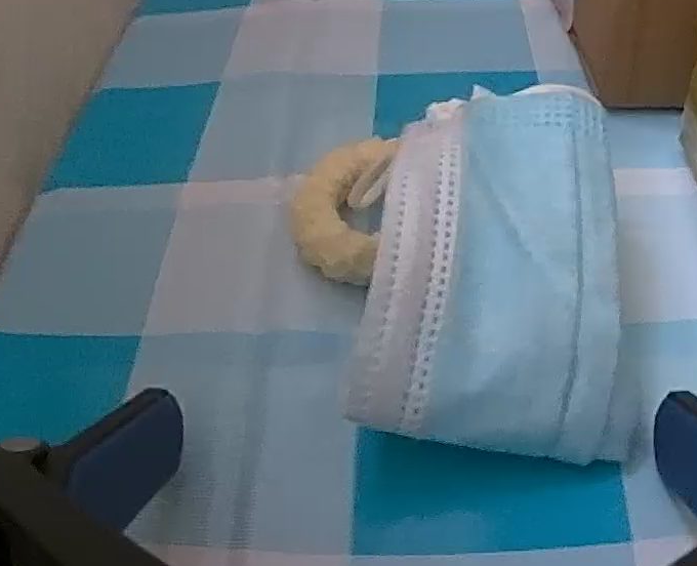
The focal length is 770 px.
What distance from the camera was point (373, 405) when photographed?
0.465 feet

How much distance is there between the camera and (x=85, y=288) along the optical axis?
7.95 inches

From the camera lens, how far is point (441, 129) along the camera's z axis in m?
0.158

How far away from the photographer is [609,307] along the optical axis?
141 millimetres

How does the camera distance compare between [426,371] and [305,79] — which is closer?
[426,371]

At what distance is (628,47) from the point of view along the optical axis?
0.689ft

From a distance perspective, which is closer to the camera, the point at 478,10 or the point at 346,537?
the point at 346,537

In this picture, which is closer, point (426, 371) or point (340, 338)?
point (426, 371)

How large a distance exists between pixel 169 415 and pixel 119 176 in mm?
121

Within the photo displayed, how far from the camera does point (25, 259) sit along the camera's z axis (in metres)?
0.212

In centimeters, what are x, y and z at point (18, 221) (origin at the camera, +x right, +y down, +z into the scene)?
(-10.4, -1.7, 22.5)

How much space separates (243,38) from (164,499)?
0.621ft

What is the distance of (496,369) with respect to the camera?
13.9cm

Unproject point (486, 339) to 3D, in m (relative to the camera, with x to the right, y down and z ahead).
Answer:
(0.025, 0.011, 0.140)

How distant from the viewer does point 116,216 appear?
0.220 m

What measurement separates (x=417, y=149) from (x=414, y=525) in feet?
0.251

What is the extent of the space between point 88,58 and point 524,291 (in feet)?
0.679
